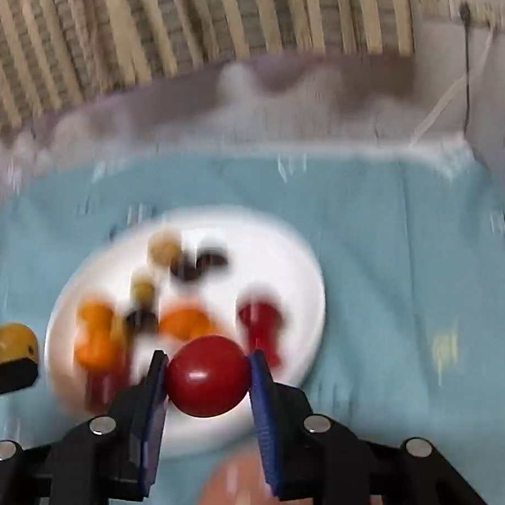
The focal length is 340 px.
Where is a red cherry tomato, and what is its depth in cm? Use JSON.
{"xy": [208, 376], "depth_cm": 10.8}
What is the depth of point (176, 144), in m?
1.056
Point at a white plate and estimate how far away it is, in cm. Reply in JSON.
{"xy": [269, 256], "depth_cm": 32.2}
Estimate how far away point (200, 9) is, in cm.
69.2
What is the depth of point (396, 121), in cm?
80.1
